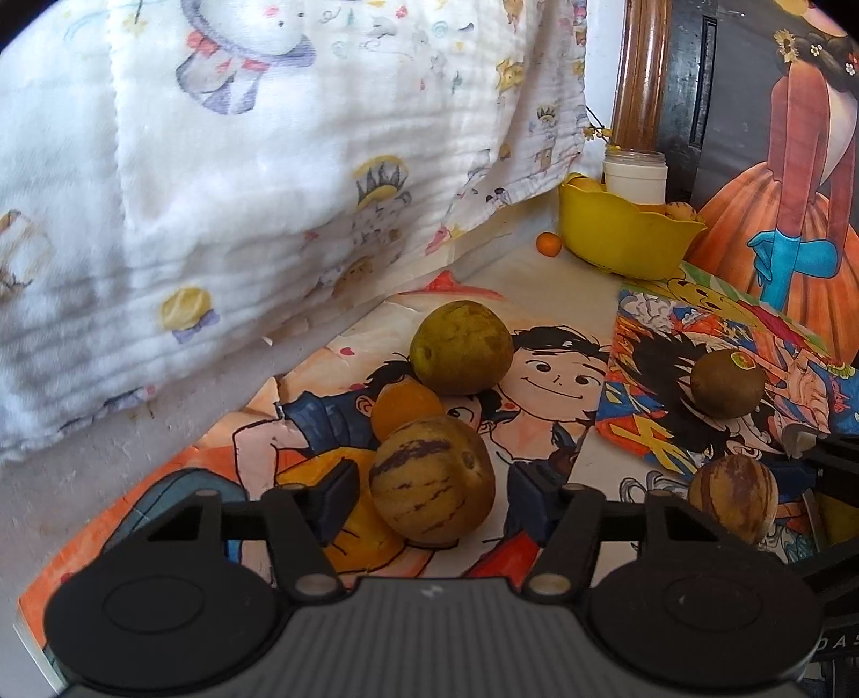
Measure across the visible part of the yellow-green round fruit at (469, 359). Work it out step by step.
Actual size: about 5.1 cm
Edge pixels: (427, 317), (494, 384)
Size in the image = sqrt((494 - 427)^2 + (384 - 317)^2) = 95 px
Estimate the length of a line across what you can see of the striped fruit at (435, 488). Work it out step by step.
Actual size: about 4.6 cm
Edge pixels: (405, 424), (459, 538)
Size in the image = sqrt((459 - 405)^2 + (538 - 424)^2) = 126 px
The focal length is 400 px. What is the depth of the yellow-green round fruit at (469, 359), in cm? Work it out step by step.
Depth = focal length * actual size / size in the image = 400 * 5.1 / 95 = 21.5 cm
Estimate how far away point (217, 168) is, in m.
0.076
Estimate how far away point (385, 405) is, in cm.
17.9
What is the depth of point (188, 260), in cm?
8.1
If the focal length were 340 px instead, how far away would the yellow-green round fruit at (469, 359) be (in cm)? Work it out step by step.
Depth = focal length * actual size / size in the image = 340 * 5.1 / 95 = 18.3 cm
